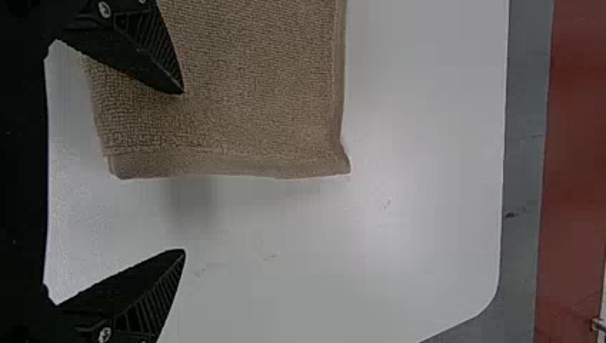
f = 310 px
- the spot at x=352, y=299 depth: 278 millimetres
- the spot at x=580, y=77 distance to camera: 1820 millimetres
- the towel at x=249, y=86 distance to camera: 205 millimetres
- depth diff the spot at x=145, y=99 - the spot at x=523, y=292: -1713 millimetres
